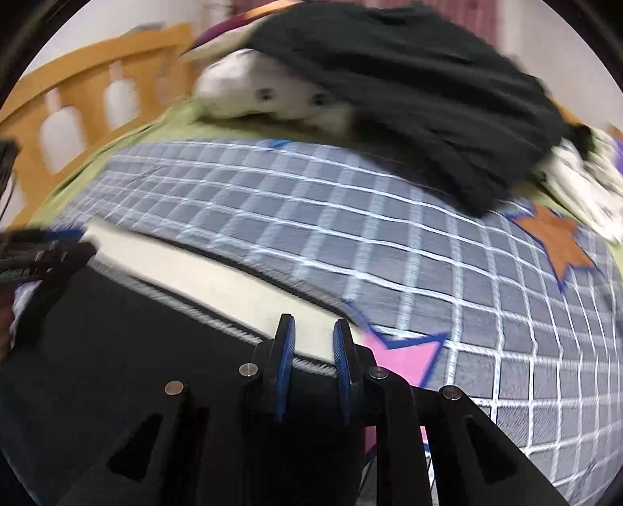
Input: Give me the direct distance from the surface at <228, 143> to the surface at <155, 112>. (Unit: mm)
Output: 672 mm
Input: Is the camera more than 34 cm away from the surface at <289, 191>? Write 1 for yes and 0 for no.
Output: 0
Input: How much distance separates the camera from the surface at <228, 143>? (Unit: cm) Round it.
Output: 32 cm
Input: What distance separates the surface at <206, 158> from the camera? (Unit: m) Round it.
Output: 0.31 m
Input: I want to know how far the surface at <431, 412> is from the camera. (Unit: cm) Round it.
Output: 6 cm
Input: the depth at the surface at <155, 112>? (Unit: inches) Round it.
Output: 26 in
